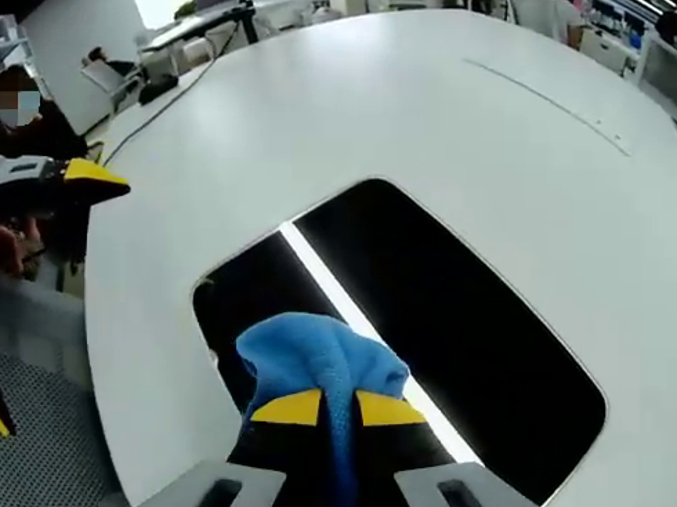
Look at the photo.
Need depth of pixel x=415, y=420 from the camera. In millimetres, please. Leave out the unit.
79

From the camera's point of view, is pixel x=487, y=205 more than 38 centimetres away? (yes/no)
no

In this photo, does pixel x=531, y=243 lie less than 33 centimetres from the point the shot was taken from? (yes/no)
yes

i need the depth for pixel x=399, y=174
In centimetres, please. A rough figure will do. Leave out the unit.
22

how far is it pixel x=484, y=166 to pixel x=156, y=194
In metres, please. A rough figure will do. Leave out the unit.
0.31

